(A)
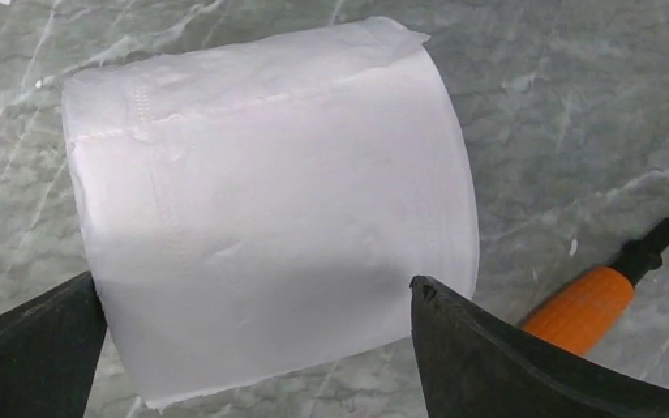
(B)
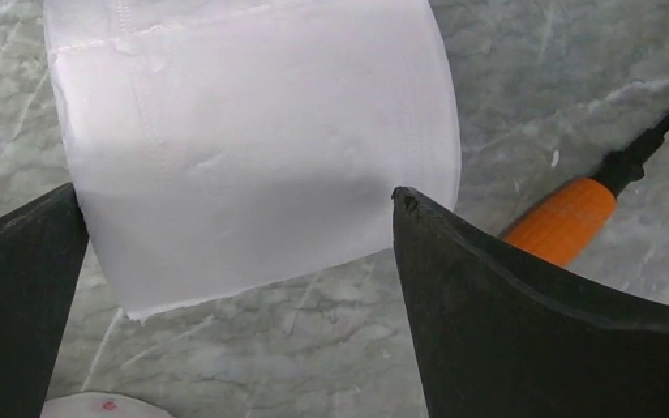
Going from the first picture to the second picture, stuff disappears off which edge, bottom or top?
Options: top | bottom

top

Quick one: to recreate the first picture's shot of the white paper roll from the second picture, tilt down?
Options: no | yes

no

